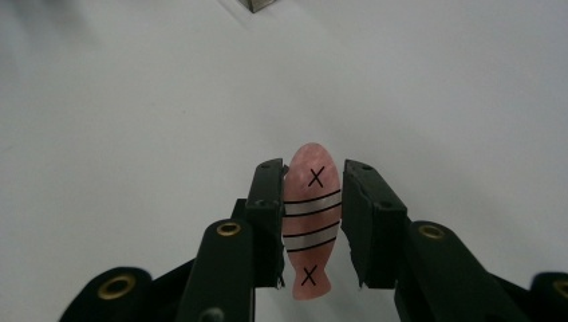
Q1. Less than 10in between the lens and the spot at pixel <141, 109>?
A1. yes

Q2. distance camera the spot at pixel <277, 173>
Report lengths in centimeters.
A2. Roughly 8.6cm from the viewpoint.

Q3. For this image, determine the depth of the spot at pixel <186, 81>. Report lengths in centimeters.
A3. Depth: 19.4cm.

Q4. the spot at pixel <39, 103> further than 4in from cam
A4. yes

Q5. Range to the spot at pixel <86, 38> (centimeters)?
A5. It's about 22.3cm away.

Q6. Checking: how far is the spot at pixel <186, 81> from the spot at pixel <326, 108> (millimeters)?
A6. My estimate is 94mm.

